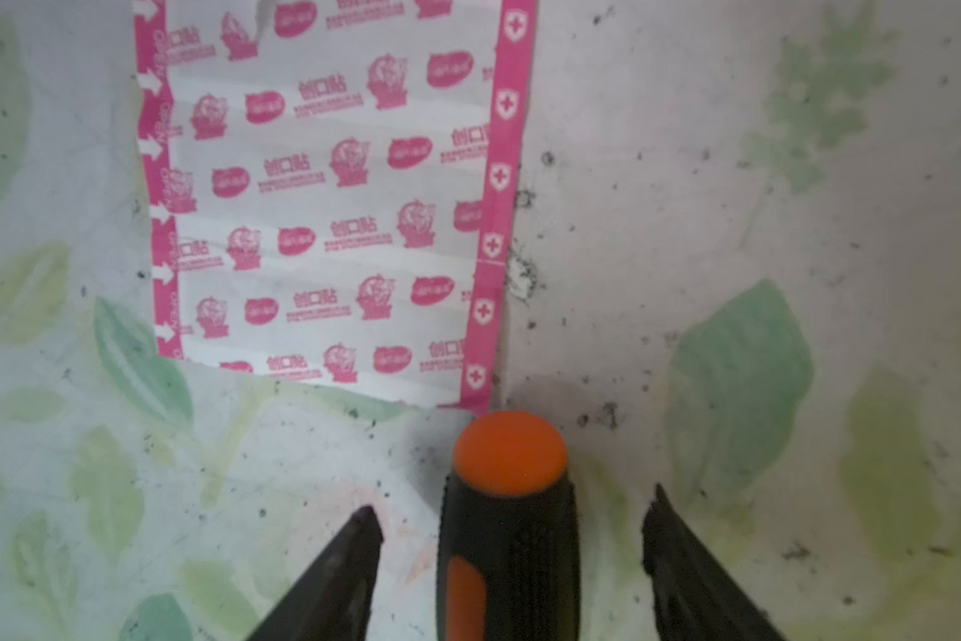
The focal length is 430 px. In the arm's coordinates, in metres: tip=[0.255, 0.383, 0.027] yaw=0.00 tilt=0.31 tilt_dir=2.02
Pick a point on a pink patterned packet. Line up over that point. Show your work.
Pink patterned packet: at (331, 136)
Where the gripper would land: (509, 526)
Error right in the image ≈ -0.041 m
Error up in the image ≈ 0.079 m
Image right, in the arm's axes = (cos(yaw), sin(yaw)) = (cos(0.00), sin(0.00)) = (1.000, 0.000)
Image up, in the arm's axes = (-sin(yaw), cos(yaw)) = (0.000, 1.000)
Move = error right × image right + error up × image up = -0.041 × (1.000, 0.000) + 0.079 × (0.000, 1.000) = (-0.041, 0.079) m
Target = tip + move = (0.255, 0.383) + (-0.041, 0.079) = (0.214, 0.462) m
Length of the move = √((-0.041)² + 0.079²) = 0.089 m
Lined up already (within 0.02 m)? 0.089 ≥ 0.02, so no
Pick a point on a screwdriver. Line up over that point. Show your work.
Screwdriver: at (509, 540)
Where the gripper would land: (509, 526)
Error right in the image ≈ 0.002 m
Error up in the image ≈ 0.010 m (measured parallel to the ground, though from here the point appears below the landing spot)
Image right, in the arm's axes = (cos(yaw), sin(yaw)) = (cos(0.00), sin(0.00)) = (1.000, 0.000)
Image up, in the arm's axes = (-sin(yaw), cos(yaw)) = (0.000, 1.000)
Move = error right × image right + error up × image up = 0.002 × (1.000, 0.000) + 0.010 × (0.000, 1.000) = (0.002, 0.010) m
Target = tip + move = (0.255, 0.383) + (0.002, 0.010) = (0.257, 0.393) m
Length of the move = √(0.002² + 0.010²) = 0.010 m
Lined up already (within 0.02 m)? 0.010 < 0.02, so yes
